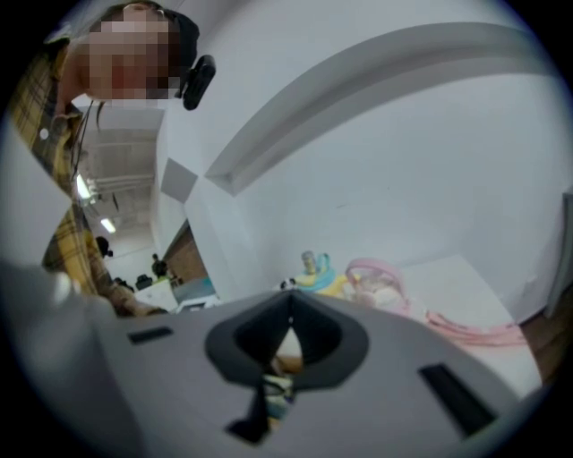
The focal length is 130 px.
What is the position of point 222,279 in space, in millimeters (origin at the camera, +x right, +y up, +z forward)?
(-404, -330, 748)

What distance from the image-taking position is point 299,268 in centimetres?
65.1

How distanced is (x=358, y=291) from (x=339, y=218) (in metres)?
0.336

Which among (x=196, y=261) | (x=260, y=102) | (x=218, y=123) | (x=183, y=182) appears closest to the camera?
(x=260, y=102)

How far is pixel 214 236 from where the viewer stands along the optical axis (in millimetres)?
674

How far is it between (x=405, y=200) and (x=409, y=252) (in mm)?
183

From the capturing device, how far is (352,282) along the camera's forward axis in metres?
0.223

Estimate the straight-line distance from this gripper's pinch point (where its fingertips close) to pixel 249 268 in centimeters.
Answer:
70.2

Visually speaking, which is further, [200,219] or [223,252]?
[200,219]

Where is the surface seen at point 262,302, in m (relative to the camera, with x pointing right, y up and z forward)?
(-0.017, -0.050, 0.079)

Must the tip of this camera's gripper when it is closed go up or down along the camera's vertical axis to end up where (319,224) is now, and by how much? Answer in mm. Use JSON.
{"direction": "up", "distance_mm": 56}

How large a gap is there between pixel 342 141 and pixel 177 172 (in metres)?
0.847

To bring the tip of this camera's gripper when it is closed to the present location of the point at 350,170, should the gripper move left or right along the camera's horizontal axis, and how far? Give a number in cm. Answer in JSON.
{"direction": "right", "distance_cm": 22.4}

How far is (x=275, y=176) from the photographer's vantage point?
601 mm

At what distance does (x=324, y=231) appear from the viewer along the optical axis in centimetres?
53.8

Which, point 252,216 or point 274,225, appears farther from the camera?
point 252,216

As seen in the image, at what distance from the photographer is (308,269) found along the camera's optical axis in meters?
0.302

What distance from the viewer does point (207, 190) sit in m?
0.671

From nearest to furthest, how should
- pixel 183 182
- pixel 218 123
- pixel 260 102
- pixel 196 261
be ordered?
pixel 260 102
pixel 218 123
pixel 183 182
pixel 196 261

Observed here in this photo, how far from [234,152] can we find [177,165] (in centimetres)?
33.7

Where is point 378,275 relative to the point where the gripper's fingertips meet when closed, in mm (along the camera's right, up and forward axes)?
(153, -27, 83)

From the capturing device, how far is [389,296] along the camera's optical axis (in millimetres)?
159

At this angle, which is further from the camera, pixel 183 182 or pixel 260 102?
pixel 183 182

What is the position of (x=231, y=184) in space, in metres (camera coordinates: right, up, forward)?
(-0.355, 0.256, 0.786)

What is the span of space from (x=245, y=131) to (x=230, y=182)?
15.20 inches

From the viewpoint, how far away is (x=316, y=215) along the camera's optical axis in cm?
54.1

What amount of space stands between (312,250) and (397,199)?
39.0 centimetres
